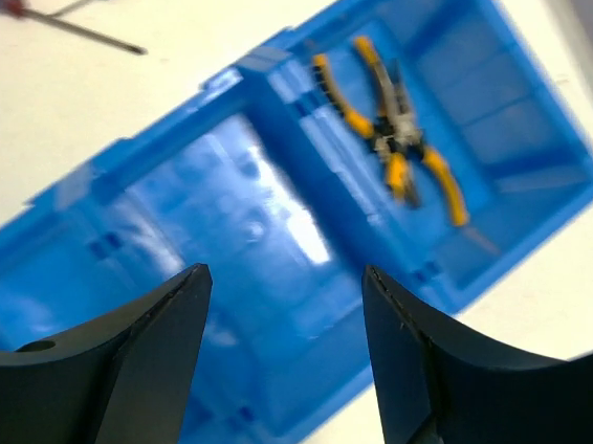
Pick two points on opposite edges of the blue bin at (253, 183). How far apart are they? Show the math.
Real size ≈ 23.7 cm
Edges: (182, 105), (367, 383)
Apparent size = √((367 - 182)² + (383 - 105)²) = 334 px
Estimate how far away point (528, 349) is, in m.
0.402
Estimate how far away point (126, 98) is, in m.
0.349
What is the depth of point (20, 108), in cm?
33.8
